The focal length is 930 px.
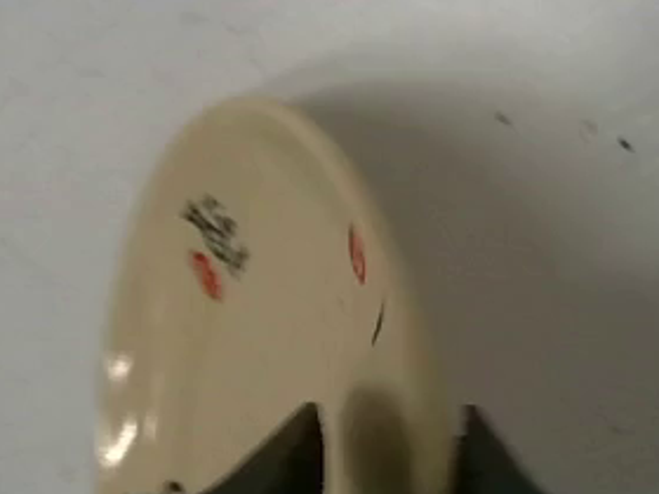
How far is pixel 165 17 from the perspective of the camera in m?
0.203

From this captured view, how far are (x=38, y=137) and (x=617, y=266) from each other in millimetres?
138

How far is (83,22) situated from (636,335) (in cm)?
13.6

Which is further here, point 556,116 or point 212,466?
point 212,466

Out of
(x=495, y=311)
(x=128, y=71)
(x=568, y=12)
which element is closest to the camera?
(x=568, y=12)

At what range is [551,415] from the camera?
7.51 inches

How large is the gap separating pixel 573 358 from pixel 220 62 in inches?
3.78

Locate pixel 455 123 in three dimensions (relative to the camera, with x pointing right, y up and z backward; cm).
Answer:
(2.5, 2.4, -18.2)

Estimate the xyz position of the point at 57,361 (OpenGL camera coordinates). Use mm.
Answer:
(-71, -30, -248)

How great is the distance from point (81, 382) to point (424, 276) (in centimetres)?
10.4

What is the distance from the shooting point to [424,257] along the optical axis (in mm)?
193

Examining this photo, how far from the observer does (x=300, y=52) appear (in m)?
0.192

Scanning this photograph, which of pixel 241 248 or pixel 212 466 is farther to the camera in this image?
pixel 212 466

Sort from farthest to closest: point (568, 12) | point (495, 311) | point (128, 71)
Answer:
point (128, 71) > point (495, 311) > point (568, 12)

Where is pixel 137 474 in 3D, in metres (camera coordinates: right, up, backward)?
(-0.044, -0.053, -0.216)

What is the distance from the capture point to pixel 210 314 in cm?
19.4

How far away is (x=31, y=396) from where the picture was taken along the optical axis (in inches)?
10.11

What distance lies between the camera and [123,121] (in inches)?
8.49

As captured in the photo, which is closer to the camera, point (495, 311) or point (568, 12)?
point (568, 12)

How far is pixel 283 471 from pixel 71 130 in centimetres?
13.3

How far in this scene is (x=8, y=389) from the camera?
260 millimetres

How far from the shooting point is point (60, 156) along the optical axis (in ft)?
0.744
